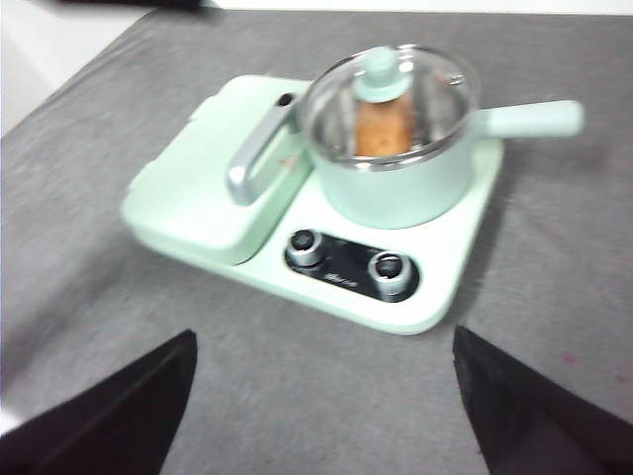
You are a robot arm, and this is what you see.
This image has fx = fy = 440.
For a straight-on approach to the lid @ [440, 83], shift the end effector 10.4 centimetres right and 5.4 centimetres up.
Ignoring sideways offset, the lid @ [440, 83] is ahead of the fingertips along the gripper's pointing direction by 32.1 centimetres.
